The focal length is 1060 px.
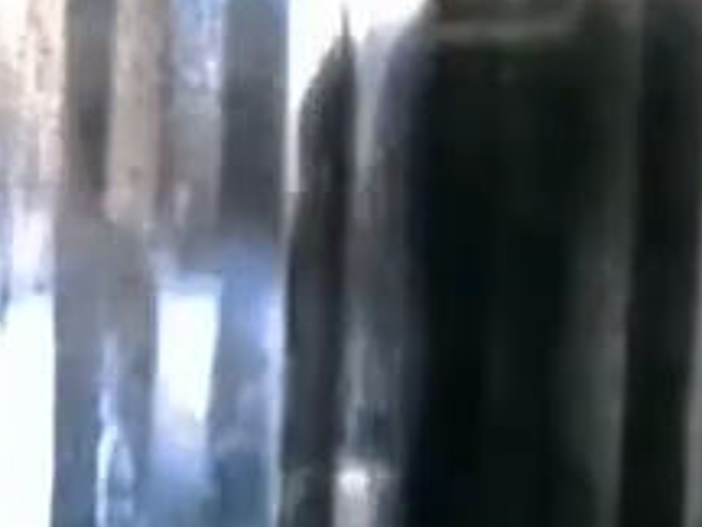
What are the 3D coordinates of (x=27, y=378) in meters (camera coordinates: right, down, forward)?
(-0.019, 0.007, 0.061)

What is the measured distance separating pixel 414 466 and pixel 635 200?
19 mm

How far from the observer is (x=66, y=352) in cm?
6.1

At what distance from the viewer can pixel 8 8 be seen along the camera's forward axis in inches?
2.46

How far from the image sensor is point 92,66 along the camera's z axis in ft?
0.200

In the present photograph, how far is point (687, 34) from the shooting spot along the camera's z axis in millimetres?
59

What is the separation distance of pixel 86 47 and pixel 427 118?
20 millimetres

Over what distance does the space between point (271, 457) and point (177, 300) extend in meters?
0.010

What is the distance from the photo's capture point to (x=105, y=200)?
0.060 meters

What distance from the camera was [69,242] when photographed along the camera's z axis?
0.061m

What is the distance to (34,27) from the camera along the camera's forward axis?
0.203ft

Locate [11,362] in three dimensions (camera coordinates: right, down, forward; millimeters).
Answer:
(-20, 6, 61)

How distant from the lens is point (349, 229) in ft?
0.189

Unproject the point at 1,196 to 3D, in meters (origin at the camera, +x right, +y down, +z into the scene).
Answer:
(-0.021, -0.004, 0.062)

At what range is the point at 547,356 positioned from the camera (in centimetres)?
5.7
